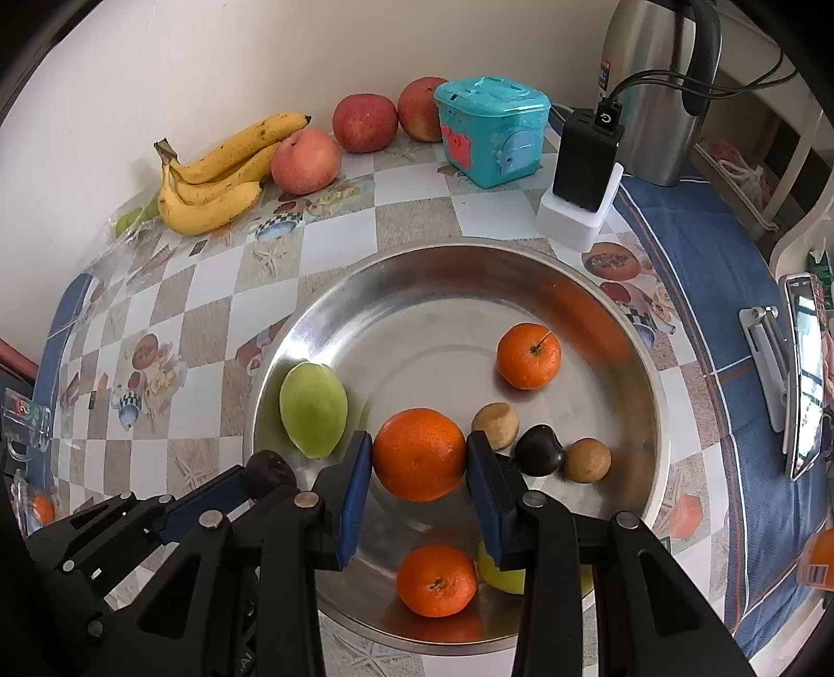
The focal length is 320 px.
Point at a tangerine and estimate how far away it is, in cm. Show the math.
Location: (528, 358)
Edge pixels: (527, 389), (530, 322)
Size in the image = sqrt((530 - 527)^2 + (389 - 322)^2) = 67 px
Actual size: about 3.6 cm
Depth = focal length * actual size / size in the image = 320 * 3.6 / 67 = 17.2 cm
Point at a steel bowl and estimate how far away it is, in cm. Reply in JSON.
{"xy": [409, 327], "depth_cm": 20.4}
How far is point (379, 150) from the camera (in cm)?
30.2
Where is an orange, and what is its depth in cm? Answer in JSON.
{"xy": [418, 456], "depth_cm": 11.0}
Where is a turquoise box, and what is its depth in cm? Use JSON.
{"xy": [493, 121], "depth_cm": 18.2}
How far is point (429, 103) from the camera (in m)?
0.247
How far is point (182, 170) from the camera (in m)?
0.269
